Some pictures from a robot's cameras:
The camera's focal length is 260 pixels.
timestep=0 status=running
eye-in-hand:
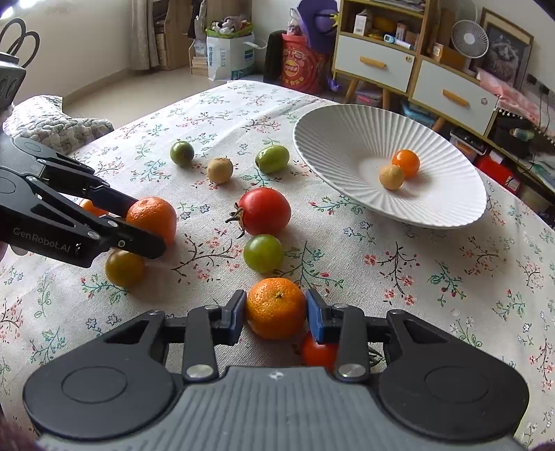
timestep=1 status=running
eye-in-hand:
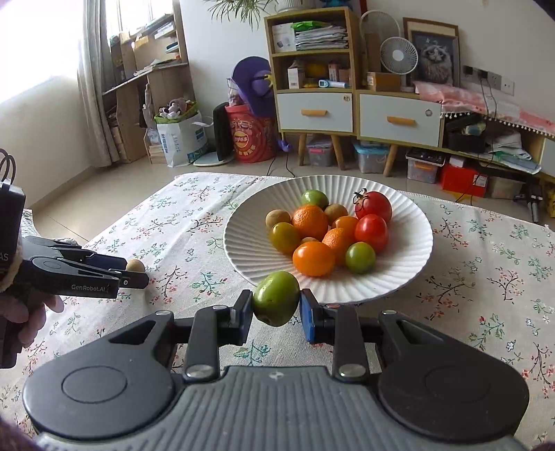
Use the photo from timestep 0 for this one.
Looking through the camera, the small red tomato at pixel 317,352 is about 120 mm away.
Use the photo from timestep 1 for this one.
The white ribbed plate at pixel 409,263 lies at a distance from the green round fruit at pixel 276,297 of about 132 mm.
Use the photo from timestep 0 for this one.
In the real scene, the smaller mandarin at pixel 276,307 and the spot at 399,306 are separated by 99 mm, point to point.
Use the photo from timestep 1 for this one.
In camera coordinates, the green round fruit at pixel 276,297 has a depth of 129 mm.
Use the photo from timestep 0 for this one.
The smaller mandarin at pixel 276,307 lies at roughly 123 mm from the camera.
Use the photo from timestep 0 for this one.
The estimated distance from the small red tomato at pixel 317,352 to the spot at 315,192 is 155 mm.
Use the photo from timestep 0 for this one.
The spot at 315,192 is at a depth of 238 mm.
